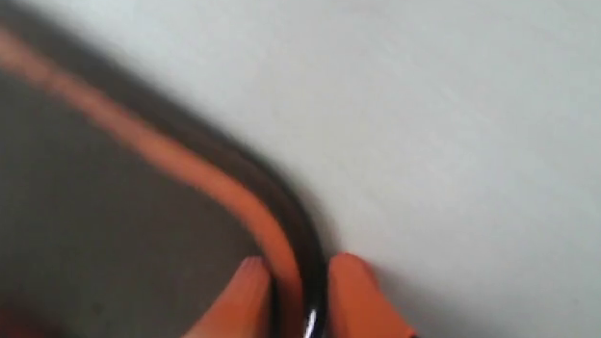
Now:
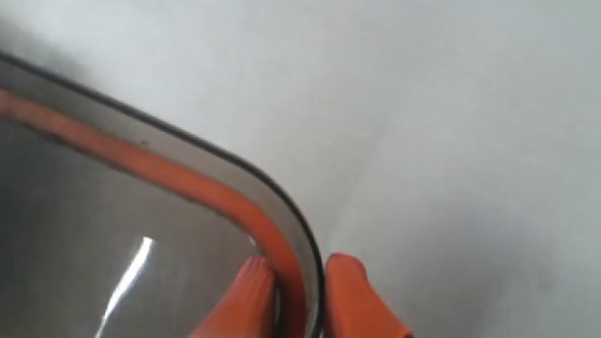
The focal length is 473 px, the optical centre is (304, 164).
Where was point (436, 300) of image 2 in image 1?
out of view
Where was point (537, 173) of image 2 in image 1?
out of view
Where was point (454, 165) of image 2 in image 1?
[555, 152]
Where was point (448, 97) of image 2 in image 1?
[573, 34]
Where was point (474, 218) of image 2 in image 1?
[568, 242]
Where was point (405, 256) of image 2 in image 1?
[443, 285]
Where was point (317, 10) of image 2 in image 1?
out of view
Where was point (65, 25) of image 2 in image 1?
out of view
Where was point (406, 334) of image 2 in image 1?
on the gripper
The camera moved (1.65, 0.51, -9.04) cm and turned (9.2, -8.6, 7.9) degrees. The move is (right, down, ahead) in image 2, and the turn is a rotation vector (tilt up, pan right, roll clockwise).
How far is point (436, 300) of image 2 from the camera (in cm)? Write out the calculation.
In image 1: out of view, so can't triangulate
Estimated depth ≈ 19.9 cm
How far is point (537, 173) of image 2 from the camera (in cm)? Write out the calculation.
In image 1: out of view, so can't triangulate
Estimated depth ≈ 18.8 cm
